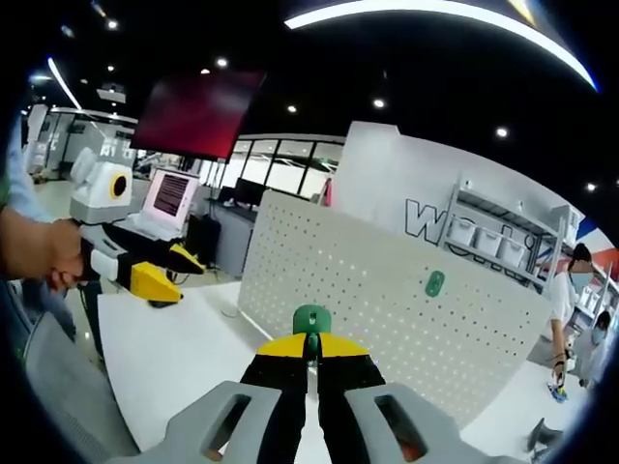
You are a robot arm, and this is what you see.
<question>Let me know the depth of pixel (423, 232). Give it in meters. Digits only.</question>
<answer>2.379</answer>
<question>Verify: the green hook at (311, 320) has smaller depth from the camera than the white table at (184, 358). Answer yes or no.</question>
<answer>Yes.</answer>
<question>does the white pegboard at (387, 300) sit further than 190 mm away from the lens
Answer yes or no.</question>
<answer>Yes.</answer>
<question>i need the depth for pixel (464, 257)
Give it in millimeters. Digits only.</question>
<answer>2045</answer>
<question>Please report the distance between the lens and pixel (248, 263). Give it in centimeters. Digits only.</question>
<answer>55.2</answer>
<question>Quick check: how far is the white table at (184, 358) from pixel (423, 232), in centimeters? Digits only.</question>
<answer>269.6</answer>
